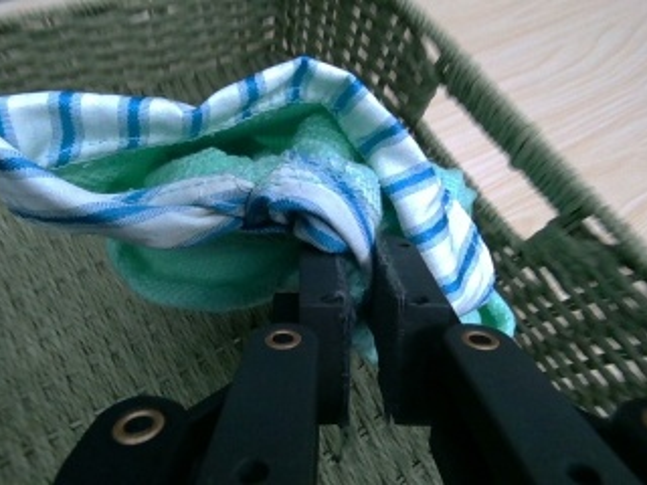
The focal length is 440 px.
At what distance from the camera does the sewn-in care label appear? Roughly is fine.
No sewn-in care label in view
Does the knot lie beyond 0.2 meters of the camera? Reply YES or NO.
NO
